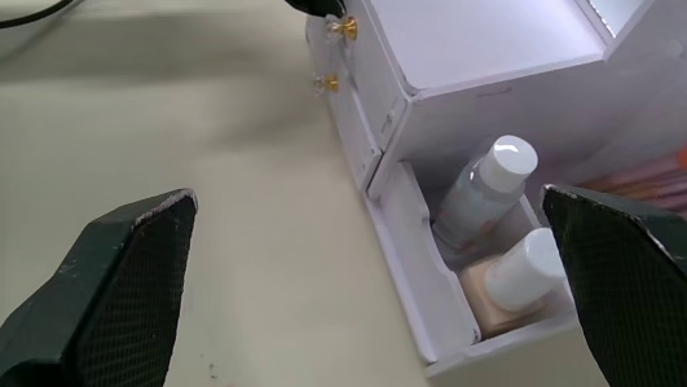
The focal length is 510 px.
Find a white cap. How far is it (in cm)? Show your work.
Pixel: (527, 272)
Edges: (510, 250), (545, 294)
Size in the image = √((545 − 510)² + (294 − 250)²) = 56 px
True size ≈ 2.3 cm
Distance = focal length × true size / size in the image = 510 × 2.3 / 56 = 20.9 cm
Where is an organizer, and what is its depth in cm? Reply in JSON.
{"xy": [493, 25], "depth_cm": 27.7}
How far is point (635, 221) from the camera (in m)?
0.07
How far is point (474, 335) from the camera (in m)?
0.24
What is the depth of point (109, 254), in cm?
6.8
